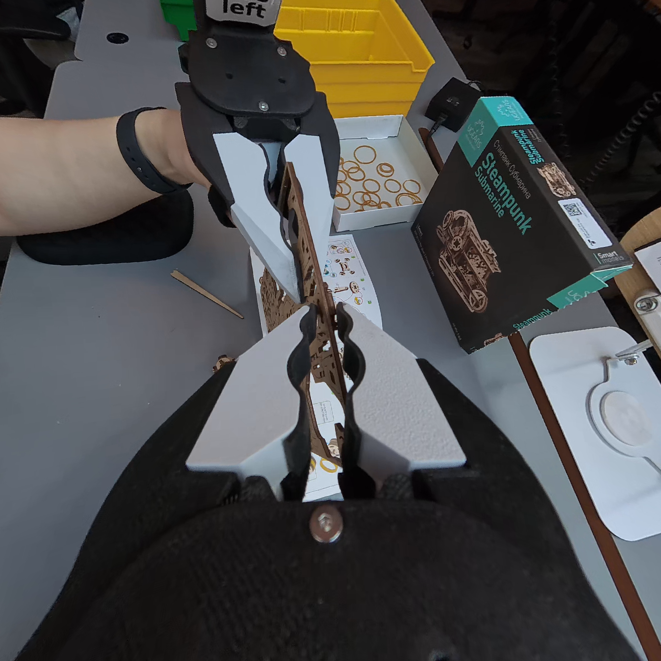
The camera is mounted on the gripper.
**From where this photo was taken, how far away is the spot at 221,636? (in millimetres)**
38

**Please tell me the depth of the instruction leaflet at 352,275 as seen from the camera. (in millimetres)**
350

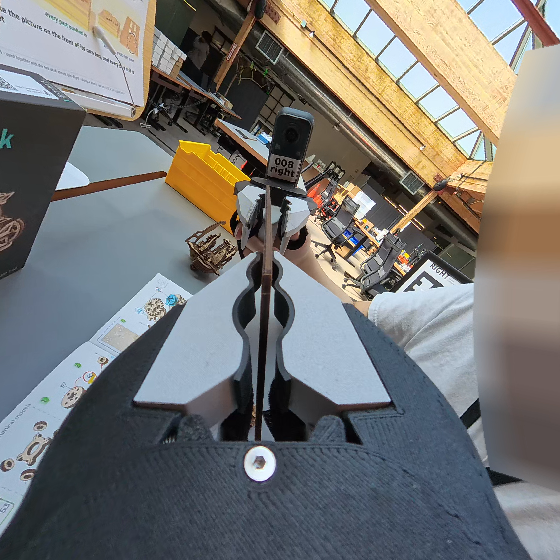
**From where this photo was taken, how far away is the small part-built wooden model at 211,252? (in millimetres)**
431

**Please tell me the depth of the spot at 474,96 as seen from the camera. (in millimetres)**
3795

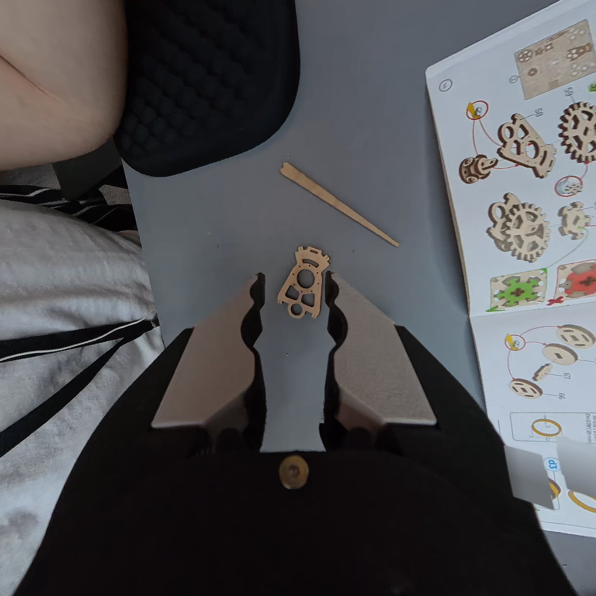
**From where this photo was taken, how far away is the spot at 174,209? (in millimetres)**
240

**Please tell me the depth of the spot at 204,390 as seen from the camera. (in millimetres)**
71

